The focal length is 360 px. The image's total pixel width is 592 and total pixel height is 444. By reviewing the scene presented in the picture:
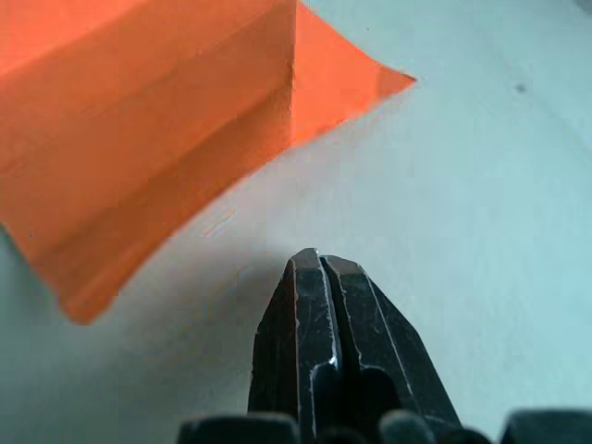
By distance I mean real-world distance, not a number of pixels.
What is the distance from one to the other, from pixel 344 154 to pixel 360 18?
7.5 centimetres

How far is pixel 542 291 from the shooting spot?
11.9 cm

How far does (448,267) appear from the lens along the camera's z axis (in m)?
0.118

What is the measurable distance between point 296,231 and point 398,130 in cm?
5.9

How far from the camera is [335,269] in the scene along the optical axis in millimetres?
79

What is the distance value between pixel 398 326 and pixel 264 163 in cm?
7.5

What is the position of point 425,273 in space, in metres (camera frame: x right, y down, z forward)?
(0.041, 0.017, 0.116)

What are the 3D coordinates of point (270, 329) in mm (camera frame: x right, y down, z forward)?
(-5, 20, 67)

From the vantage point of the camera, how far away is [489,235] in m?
0.125

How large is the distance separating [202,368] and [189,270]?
2.7 cm

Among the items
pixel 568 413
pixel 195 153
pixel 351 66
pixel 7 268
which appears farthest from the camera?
pixel 351 66

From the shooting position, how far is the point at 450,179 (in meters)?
0.132

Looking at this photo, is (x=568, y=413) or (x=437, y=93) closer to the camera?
(x=568, y=413)

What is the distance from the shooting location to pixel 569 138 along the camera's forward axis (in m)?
0.147

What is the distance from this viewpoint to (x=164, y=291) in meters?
0.099

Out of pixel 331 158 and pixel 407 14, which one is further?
pixel 407 14

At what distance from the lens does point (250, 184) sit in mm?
119

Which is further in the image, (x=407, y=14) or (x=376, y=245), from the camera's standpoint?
(x=407, y=14)

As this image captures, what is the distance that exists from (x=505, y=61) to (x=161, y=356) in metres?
0.181

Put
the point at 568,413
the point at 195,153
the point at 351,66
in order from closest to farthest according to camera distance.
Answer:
1. the point at 568,413
2. the point at 195,153
3. the point at 351,66

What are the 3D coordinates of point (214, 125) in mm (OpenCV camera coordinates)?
(-29, -33, 126)

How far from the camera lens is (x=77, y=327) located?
0.302 feet

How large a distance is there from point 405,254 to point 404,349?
59 mm
